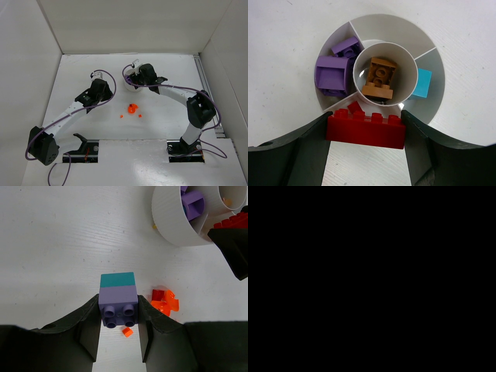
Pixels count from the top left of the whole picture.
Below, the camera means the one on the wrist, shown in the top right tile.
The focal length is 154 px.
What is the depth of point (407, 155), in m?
0.120
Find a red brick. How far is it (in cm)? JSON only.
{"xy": [365, 128], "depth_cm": 12.1}
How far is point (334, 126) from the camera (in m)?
0.122
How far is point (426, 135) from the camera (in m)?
0.084
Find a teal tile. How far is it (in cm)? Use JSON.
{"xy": [421, 88], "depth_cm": 17.5}
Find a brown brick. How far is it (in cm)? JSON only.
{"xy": [379, 77], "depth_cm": 19.5}
